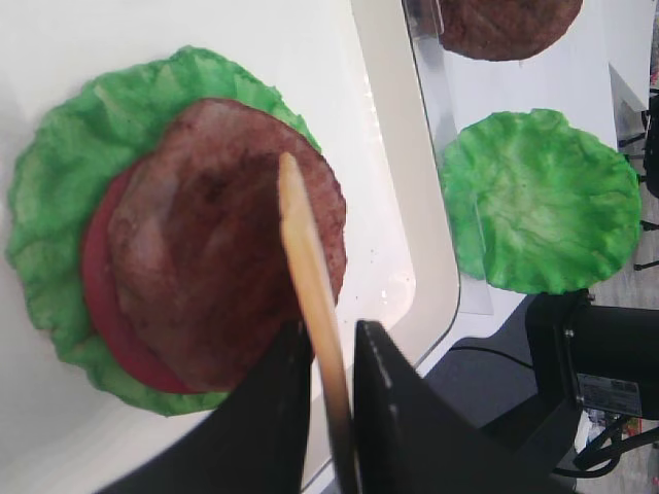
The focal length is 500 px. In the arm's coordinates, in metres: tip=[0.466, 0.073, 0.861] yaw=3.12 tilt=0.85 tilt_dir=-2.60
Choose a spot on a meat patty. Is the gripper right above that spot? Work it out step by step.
Meat patty: at (221, 279)
Going straight down, the gripper lands at: (239, 324)
Gap right in the image ≈ -0.006 m
Gap up in the image ≈ 0.013 m
Image right, in the arm's axes = (cos(yaw), sin(yaw)) = (cos(3.12), sin(3.12)) = (-1.000, 0.022)
Image up, in the arm's axes = (-sin(yaw), cos(yaw)) = (-0.022, -1.000)
Move = gap right · image right + gap up · image up = -0.006 · (-1.000, 0.022) + 0.013 · (-0.022, -1.000) = (0.006, -0.013) m
Target = tip + move = (0.466, 0.073) + (0.006, -0.013) = (0.472, 0.060) m
Distance to move = √(0.006² + (-0.013)²) = 0.014 m
Lined up (within 0.02 m)? 0.014 < 0.02, so yes
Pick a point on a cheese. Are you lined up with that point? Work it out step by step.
Cheese: at (310, 298)
Going straight down, the gripper lands at: (239, 324)
Gap right in the image ≈ -0.014 m, ignoring height (the point only appears right of the landing spot because of the viewpoint)
Gap up in the image ≈ 0.012 m
Image right, in the arm's axes = (cos(yaw), sin(yaw)) = (cos(3.12), sin(3.12)) = (-1.000, 0.022)
Image up, in the arm's axes = (-sin(yaw), cos(yaw)) = (-0.022, -1.000)
Move = gap right · image right + gap up · image up = -0.014 · (-1.000, 0.022) + 0.012 · (-0.022, -1.000) = (0.014, -0.012) m
Target = tip + move = (0.466, 0.073) + (0.014, -0.012) = (0.480, 0.061) m
Distance to move = √(0.014² + (-0.012)²) = 0.018 m
Lined up (within 0.02 m)? 0.018 < 0.02, so yes
